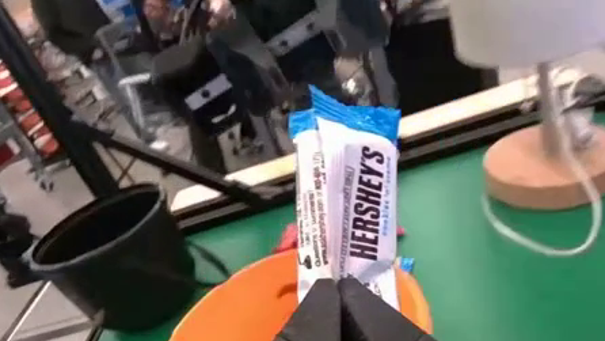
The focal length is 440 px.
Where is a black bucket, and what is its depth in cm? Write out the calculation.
Position in the image: (114, 253)
Edges: (64, 291), (183, 236)
Apparent size = √((183 - 64)² + (291 - 236)²) = 131 px
True size ≈ 14.7 cm
Depth = focal length × true size / apparent size = 440 × 14.7 / 131 = 49.4 cm
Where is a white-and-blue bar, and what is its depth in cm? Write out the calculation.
Position in the image: (343, 203)
Edges: (295, 196), (396, 197)
Apparent size = √((396 - 295)² + (197 - 196)²) = 101 px
True size ≈ 2.9 cm
Depth = focal length × true size / apparent size = 440 × 2.9 / 101 = 12.6 cm
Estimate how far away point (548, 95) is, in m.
0.46
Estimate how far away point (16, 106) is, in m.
3.89
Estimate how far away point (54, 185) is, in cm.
414.9
